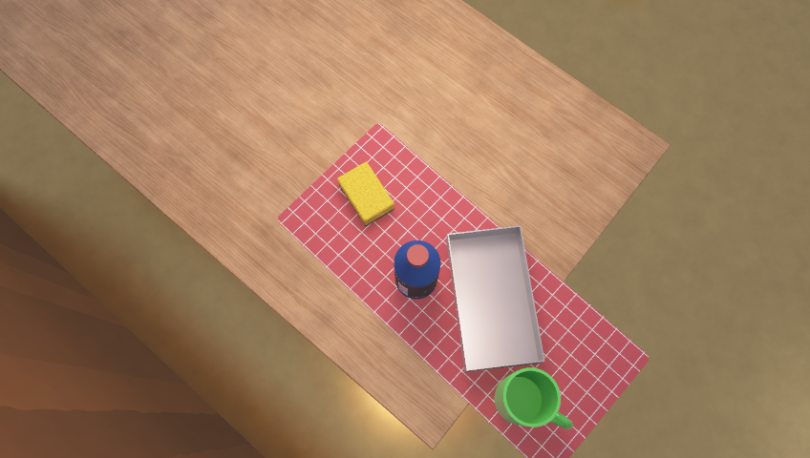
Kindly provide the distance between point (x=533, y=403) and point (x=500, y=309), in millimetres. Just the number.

149

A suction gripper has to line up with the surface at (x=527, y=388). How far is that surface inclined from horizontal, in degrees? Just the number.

0

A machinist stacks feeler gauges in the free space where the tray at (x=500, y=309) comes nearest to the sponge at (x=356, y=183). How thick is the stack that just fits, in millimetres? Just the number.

100

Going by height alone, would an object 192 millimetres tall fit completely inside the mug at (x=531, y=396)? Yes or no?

no

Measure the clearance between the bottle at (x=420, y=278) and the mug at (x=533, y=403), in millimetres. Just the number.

171

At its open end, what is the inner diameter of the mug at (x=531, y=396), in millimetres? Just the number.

70

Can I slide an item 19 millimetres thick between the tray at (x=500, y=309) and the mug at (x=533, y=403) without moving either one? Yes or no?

no

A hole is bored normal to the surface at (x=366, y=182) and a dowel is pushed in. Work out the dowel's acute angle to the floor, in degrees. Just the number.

90

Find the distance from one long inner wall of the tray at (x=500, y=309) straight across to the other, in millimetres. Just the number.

114

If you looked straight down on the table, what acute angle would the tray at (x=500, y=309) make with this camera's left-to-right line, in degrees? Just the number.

83

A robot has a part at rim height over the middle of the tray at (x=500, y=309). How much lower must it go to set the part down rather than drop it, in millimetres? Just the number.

34

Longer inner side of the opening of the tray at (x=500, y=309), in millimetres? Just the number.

210

